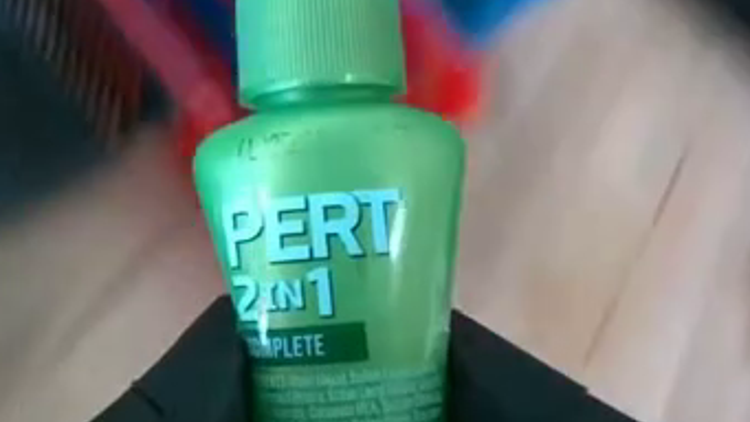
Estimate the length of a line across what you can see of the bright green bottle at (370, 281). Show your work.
Physical size ≈ 2.7 cm
Edge pixels: (227, 281), (451, 281)
Size in pixels = 451 - 227 = 224 px
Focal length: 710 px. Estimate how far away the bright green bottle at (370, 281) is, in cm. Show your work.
Depth = focal length * physical size / size in pixels = 710 * 2.7 / 224 = 8.6 cm
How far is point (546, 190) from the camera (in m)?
0.398
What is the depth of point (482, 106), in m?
0.403
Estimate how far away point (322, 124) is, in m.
0.083
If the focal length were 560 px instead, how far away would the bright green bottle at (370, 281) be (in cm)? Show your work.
Depth = focal length * physical size / size in pixels = 560 * 2.7 / 224 = 6.8 cm
